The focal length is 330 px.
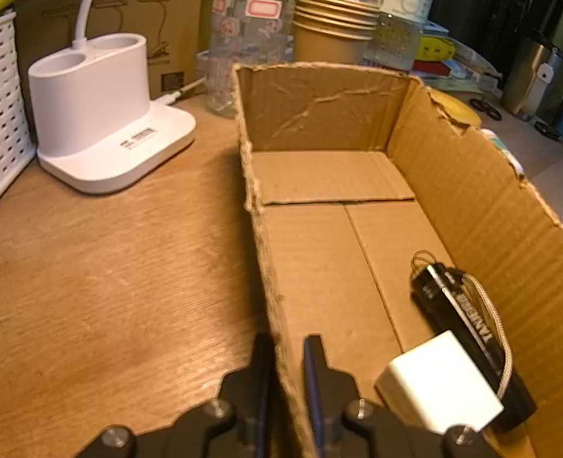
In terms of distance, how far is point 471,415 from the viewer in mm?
90

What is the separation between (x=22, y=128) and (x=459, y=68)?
0.638 metres

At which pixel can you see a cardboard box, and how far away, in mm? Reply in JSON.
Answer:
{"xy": [491, 217], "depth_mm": 149}

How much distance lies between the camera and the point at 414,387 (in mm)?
100

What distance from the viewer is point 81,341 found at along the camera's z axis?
0.117 m

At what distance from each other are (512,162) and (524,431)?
136 mm

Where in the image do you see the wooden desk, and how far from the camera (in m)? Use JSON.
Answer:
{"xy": [80, 292], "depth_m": 0.133}

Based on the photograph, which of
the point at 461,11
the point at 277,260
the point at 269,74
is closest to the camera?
the point at 277,260

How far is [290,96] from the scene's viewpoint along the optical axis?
202 mm

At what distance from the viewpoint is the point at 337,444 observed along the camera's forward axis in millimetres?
65

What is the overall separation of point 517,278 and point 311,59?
0.746 ft

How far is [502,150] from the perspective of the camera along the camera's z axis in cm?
14.1

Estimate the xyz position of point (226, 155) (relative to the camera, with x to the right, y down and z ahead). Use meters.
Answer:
(-0.037, -0.051, 0.223)

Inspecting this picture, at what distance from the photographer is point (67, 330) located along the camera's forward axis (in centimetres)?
11.9

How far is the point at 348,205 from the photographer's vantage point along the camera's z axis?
19.9 centimetres

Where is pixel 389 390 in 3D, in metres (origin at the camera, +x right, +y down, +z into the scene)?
(0.041, 0.060, 0.110)

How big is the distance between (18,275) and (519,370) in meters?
0.257

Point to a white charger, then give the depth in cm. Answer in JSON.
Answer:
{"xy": [439, 382], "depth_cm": 10.1}

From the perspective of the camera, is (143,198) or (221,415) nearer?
(221,415)
